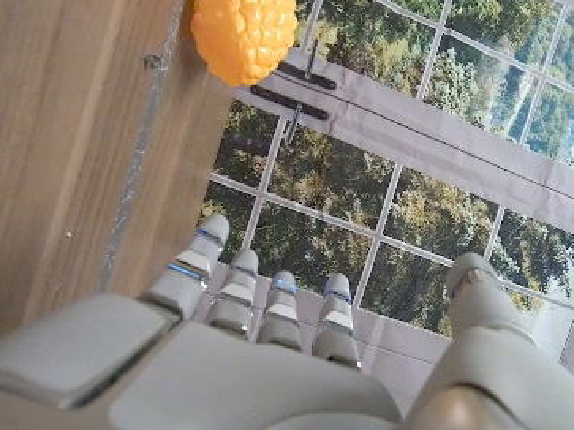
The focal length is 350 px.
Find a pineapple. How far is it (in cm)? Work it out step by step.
Location: (244, 22)
Edges: (190, 25), (296, 25)
Span in the image = 296 − 190 = 106 px
Real span ≈ 9.3 cm
Depth = focal length × real span ÷ span in the image = 350 × 9.3 ÷ 106 = 30.7 cm
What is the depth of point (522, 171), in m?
0.61
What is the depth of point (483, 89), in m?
0.59
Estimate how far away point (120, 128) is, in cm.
25.1
